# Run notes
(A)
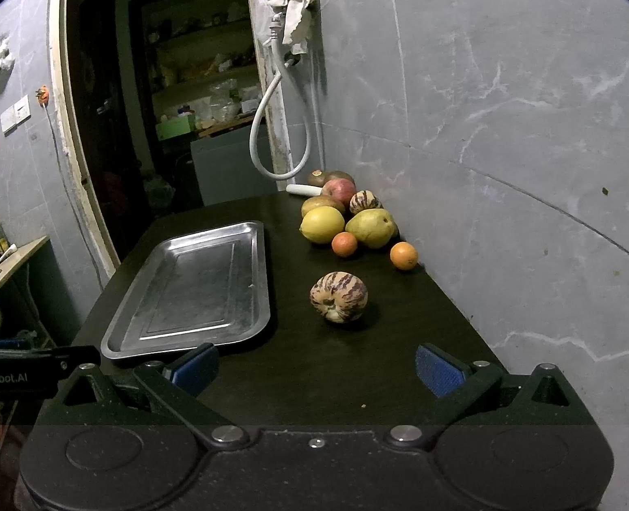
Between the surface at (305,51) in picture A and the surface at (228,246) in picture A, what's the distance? around 55.6 cm
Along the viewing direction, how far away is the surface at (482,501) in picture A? around 3.0 cm
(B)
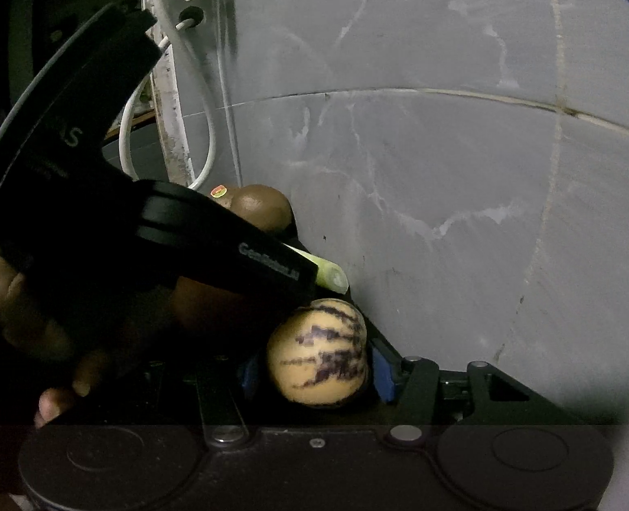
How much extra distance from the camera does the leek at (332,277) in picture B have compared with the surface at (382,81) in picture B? around 10.1 cm
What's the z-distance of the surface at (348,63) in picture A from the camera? around 48.0 cm
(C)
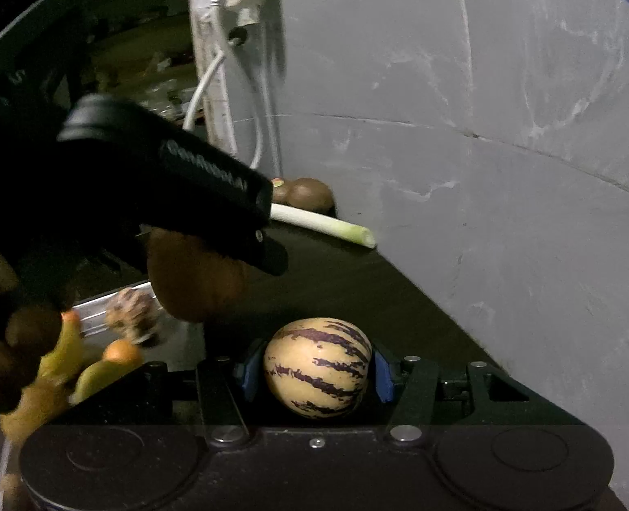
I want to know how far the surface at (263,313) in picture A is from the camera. around 30.6 cm
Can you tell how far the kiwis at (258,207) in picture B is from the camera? around 29.4 cm
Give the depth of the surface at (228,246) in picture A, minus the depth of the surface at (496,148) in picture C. 33.6 cm
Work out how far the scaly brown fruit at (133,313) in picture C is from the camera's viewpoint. around 23.4 cm
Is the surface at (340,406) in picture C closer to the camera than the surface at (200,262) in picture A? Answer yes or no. yes
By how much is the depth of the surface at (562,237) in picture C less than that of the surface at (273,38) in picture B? 10.2 cm
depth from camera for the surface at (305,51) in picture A around 66.3 cm
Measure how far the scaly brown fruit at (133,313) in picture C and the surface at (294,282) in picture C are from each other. around 15.9 cm
